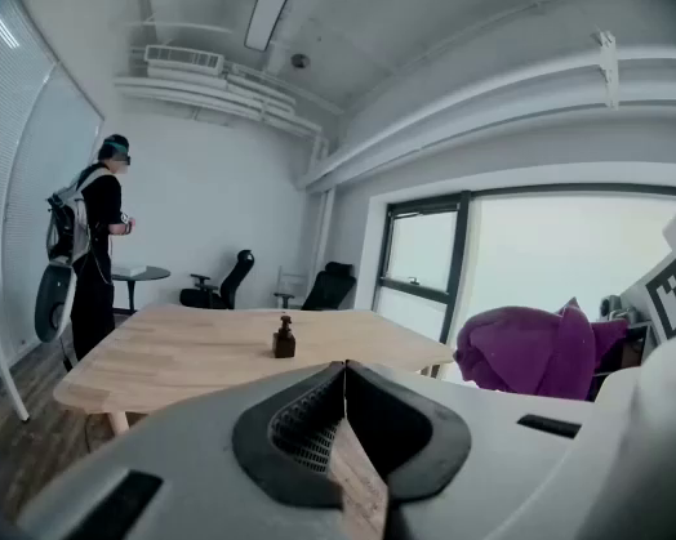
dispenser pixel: 283,338
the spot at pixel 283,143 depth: 260 centimeters
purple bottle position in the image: not found
